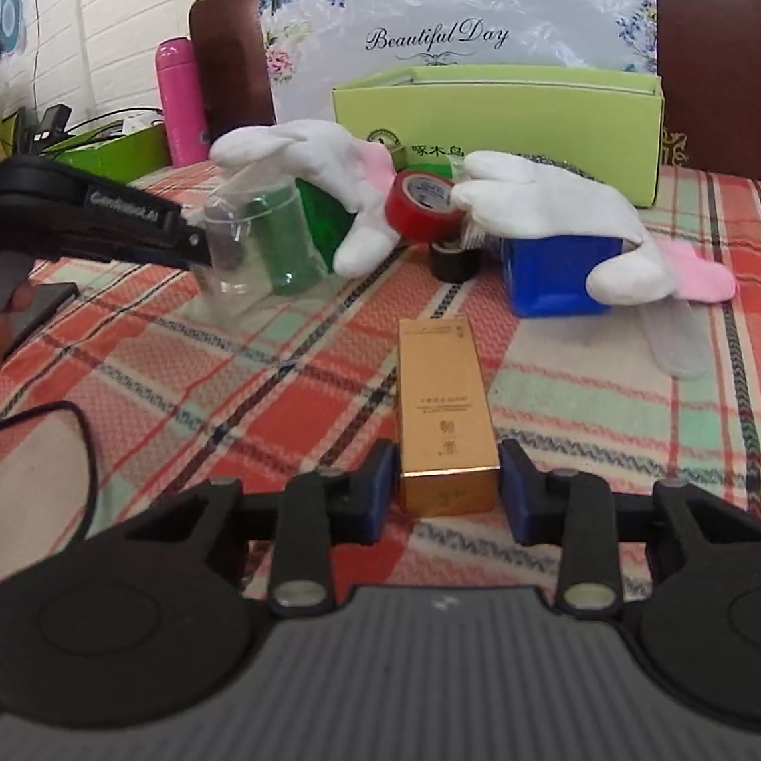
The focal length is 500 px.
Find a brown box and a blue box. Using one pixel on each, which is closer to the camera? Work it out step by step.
Brown box: at (444, 415), depth ~ 14.1 cm
Blue box: at (543, 271), depth ~ 23.4 cm
Compare the depths: 14.1 < 23.4
Answer: brown box
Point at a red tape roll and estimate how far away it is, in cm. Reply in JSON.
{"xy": [418, 211], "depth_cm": 26.8}
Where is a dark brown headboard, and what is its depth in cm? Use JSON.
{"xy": [750, 37], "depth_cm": 35.2}
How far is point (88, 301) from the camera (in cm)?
29.7
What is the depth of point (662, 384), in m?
0.20
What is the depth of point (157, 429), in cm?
18.9
